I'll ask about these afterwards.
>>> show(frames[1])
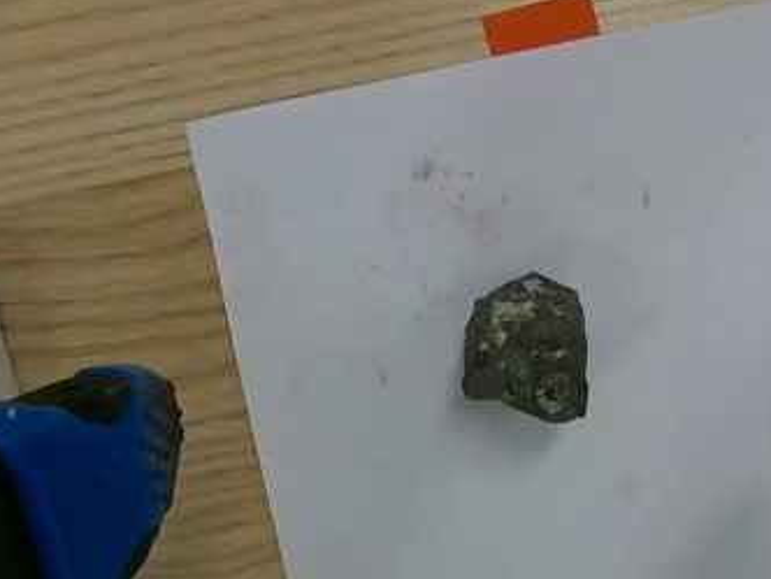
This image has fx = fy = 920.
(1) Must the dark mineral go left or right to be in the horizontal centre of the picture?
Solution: Left
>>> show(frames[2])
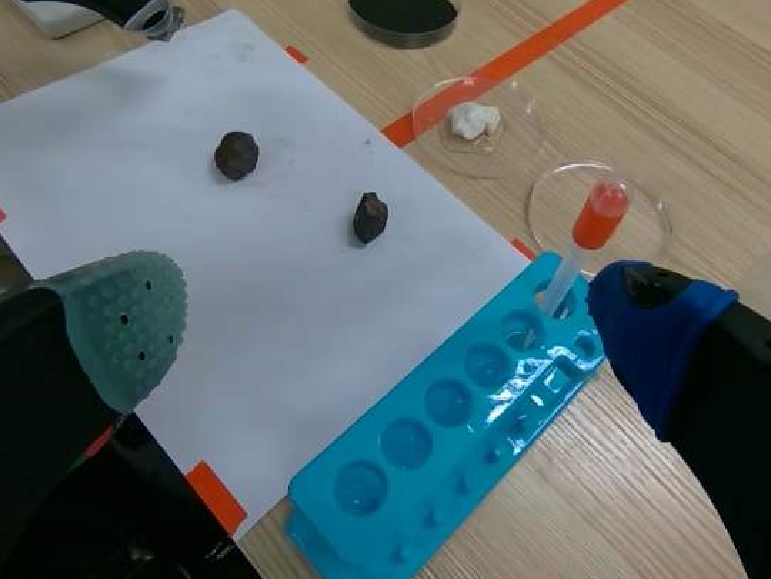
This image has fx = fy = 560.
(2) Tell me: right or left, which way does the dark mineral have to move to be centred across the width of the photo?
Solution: Right
